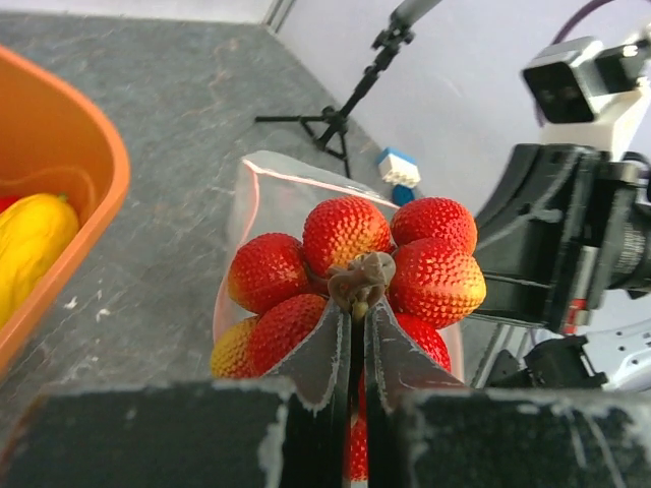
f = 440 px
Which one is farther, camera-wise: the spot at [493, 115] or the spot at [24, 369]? spot at [493, 115]
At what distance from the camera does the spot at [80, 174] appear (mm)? 307
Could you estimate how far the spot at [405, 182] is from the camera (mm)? 769
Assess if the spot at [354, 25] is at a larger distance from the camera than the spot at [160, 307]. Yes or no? Yes
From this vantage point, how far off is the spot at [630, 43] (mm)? 214
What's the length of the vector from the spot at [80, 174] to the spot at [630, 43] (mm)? 339
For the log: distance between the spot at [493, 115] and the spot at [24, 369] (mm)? 718
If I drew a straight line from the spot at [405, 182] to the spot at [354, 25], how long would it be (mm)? 317
